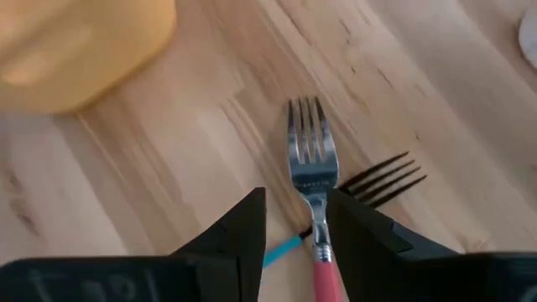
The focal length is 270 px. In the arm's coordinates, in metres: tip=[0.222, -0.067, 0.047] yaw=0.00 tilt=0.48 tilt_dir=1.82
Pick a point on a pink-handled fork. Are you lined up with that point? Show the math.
Pink-handled fork: at (315, 179)
Going straight down, the gripper lands at: (302, 191)
Error right in the image: about 0.007 m
Error up in the image: about 0.007 m
Image right, in the arm's axes = (cos(yaw), sin(yaw)) = (cos(0.00), sin(0.00)) = (1.000, 0.000)
Image up, in the arm's axes = (-sin(yaw), cos(yaw)) = (0.000, 1.000)
Move = error right * image right + error up * image up = 0.007 * (1.000, 0.000) + 0.007 * (0.000, 1.000) = (0.007, 0.007) m
Target = tip + move = (0.222, -0.067) + (0.007, 0.007) = (0.229, -0.060) m
Distance to move = sqrt(0.007^2 + 0.007^2) = 0.010 m
Lined up (within 0.02 m)? 0.010 < 0.02, so yes
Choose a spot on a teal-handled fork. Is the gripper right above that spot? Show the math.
Teal-handled fork: at (369, 192)
Going straight down, the gripper lands at: (302, 191)
Error right in the image: about 0.039 m
Error up in the image: about 0.000 m
Image right, in the arm's axes = (cos(yaw), sin(yaw)) = (cos(0.00), sin(0.00)) = (1.000, 0.000)
Image up, in the arm's axes = (-sin(yaw), cos(yaw)) = (0.000, 1.000)
Move = error right * image right + error up * image up = 0.039 * (1.000, 0.000) + 0.000 * (0.000, 1.000) = (0.039, 0.000) m
Target = tip + move = (0.222, -0.067) + (0.039, 0.000) = (0.261, -0.067) m
Distance to move = sqrt(0.039^2 + 0.000^2) = 0.039 m
Lined up (within 0.02 m)? 0.039 >= 0.02, so no
